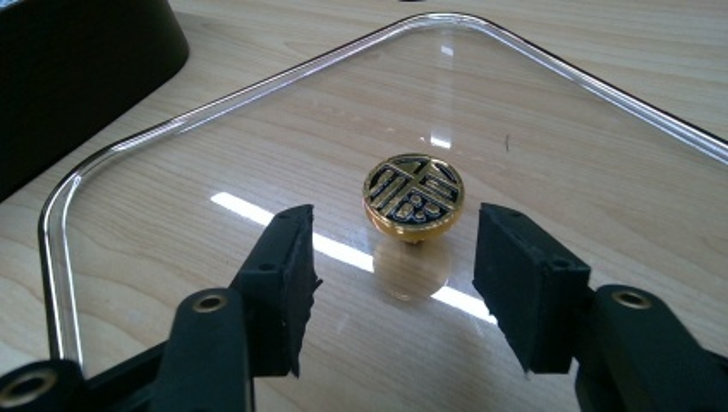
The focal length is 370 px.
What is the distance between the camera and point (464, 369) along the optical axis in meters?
0.113

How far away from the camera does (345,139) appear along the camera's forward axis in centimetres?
18.0

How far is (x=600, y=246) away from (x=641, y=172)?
1.74 inches

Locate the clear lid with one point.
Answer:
(155,215)

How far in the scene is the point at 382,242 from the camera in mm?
143

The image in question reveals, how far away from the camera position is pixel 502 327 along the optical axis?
0.282 feet

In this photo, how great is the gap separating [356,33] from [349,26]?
0.010 m

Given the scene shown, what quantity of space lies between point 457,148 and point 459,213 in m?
0.061

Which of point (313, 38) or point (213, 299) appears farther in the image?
point (313, 38)

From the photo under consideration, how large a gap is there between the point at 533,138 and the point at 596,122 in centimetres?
3.2

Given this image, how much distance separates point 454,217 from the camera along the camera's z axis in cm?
11.5

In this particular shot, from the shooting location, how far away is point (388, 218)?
11.5 centimetres

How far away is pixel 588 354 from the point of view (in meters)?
0.067

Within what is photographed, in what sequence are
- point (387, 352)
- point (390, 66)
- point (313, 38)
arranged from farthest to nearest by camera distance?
point (313, 38) → point (390, 66) → point (387, 352)

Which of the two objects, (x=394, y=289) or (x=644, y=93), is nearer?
(x=394, y=289)

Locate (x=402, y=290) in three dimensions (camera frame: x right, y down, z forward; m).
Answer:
(0.014, 0.030, 0.131)

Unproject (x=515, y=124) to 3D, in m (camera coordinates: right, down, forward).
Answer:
(0.072, -0.038, 0.176)

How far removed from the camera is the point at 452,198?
11.7 cm
